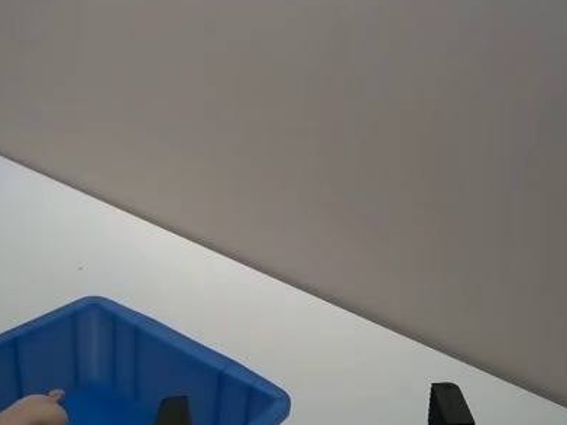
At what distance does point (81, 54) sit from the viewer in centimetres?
73.3

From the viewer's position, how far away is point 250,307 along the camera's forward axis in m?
0.57

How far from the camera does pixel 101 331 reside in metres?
0.41

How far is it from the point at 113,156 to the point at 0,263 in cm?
21.2

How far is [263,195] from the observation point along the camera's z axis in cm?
62.5

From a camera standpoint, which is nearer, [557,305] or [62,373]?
[62,373]

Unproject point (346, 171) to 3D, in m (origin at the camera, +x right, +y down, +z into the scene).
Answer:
(0.062, -0.039, 0.562)

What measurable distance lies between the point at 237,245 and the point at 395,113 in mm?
246

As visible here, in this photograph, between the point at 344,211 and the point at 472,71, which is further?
the point at 344,211

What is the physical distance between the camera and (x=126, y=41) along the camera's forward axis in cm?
68.5

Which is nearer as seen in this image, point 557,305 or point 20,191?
point 557,305

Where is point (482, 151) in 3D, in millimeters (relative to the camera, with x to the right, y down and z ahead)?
(168, -52, 485)

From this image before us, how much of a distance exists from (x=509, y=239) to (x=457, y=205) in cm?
5.3

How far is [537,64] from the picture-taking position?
44.7cm

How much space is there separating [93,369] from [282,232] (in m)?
0.26

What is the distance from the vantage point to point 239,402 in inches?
14.03

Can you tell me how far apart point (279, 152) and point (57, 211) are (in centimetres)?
31.1

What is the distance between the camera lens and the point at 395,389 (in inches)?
18.83

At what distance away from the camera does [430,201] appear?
0.52 m

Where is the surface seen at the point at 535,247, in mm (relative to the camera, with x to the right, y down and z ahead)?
(214, 30, 476)

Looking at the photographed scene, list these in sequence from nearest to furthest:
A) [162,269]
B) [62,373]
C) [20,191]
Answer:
1. [62,373]
2. [162,269]
3. [20,191]

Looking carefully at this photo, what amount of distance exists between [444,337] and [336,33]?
0.30m

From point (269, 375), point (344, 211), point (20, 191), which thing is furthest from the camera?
point (20, 191)
